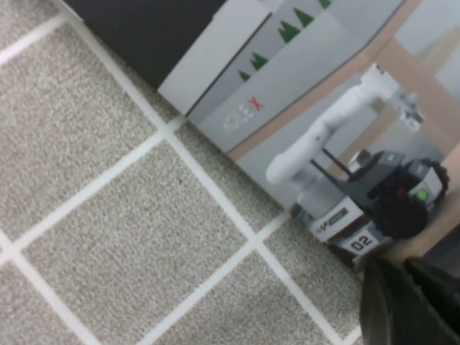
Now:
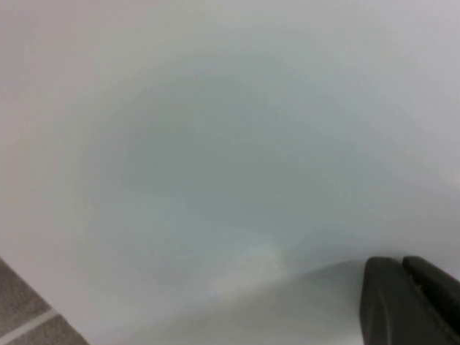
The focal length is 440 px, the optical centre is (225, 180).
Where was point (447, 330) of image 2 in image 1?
on the gripper
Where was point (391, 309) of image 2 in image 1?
on the gripper
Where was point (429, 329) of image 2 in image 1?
on the gripper
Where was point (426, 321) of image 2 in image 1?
on the gripper
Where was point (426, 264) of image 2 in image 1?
on the gripper
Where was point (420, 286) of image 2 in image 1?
on the gripper
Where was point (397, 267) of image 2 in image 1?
on the gripper
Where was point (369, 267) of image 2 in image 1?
on the gripper
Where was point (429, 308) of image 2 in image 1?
on the gripper
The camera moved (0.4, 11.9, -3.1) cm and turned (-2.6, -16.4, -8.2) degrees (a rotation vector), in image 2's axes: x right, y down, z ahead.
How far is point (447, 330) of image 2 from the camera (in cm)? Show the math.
In image 1: it moves with the camera, so can't triangulate
Depth ≈ 7.7 cm
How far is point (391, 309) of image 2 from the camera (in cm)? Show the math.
In image 1: it moves with the camera, so can't triangulate
Depth ≈ 8.5 cm
